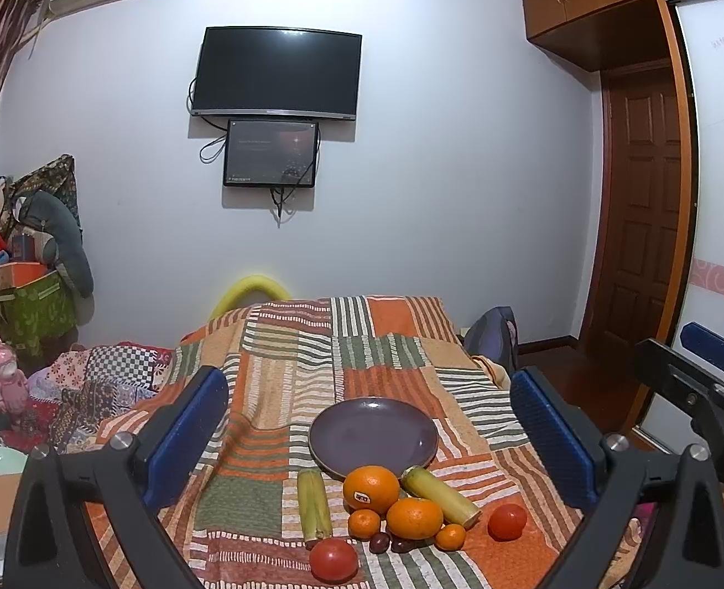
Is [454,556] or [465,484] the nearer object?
[454,556]

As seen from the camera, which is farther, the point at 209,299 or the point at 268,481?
the point at 209,299

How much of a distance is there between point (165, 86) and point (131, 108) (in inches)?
7.73

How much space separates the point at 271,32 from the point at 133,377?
4.765 ft

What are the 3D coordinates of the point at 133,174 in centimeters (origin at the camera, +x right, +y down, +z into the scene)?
(-105.2, -52.5, 122.7)

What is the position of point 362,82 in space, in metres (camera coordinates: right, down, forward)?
(-0.005, -0.993, 1.377)

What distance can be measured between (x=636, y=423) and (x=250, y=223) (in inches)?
77.33

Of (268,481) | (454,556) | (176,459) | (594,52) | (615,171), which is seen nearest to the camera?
(176,459)

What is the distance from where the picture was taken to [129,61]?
1.042 m

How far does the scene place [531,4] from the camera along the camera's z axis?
1323mm

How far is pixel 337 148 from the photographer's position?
144.7cm

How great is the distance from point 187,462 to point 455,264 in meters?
1.785

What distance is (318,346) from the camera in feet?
2.464

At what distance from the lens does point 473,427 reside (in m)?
0.522

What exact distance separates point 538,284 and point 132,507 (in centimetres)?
226.8

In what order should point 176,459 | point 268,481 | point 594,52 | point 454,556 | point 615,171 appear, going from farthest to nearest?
point 615,171 > point 594,52 > point 268,481 > point 454,556 > point 176,459

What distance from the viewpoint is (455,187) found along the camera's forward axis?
64.66 inches

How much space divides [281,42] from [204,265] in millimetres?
1075

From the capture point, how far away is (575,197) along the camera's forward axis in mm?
1880

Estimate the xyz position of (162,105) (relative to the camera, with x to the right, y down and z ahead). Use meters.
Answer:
(-0.916, -0.835, 1.173)

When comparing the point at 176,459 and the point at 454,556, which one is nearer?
the point at 176,459

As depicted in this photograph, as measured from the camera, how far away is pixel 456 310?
1850 mm

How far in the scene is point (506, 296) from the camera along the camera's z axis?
1926 millimetres
